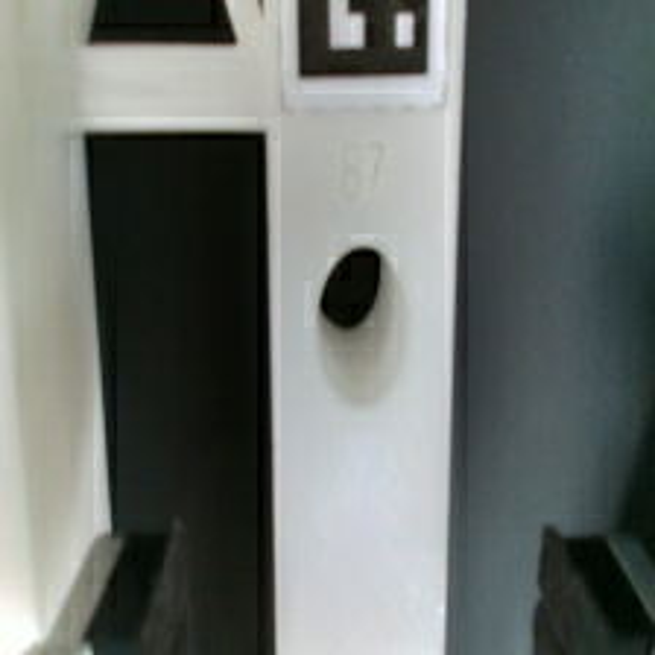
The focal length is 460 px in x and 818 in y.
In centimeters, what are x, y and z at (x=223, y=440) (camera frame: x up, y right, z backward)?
(-1.5, -2.5, -10.8)

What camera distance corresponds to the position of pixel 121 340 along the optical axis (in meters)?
0.10

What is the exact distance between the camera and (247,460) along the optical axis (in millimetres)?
109

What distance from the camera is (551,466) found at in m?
0.11

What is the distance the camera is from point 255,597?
0.11 m

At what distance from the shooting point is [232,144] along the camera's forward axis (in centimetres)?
10.0

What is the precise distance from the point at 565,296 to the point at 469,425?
0.092 ft

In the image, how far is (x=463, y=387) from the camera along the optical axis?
0.361ft

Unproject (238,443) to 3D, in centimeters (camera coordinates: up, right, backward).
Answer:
(-1.6, -2.2, -10.8)

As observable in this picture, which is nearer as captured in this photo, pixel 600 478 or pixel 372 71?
pixel 372 71

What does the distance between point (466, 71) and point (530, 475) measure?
57 millimetres

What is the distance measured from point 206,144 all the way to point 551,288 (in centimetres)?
8.0

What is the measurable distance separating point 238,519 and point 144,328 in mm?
33

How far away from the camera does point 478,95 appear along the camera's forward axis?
10.2 cm

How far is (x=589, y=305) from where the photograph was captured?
0.359 ft

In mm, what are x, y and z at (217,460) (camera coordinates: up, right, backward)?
(-18, -27, -108)

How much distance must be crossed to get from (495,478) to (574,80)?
5.4 cm

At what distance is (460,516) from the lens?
11.4 centimetres

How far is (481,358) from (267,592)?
0.198 feet

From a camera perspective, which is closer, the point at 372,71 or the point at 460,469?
the point at 372,71

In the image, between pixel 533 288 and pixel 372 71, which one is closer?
pixel 372 71
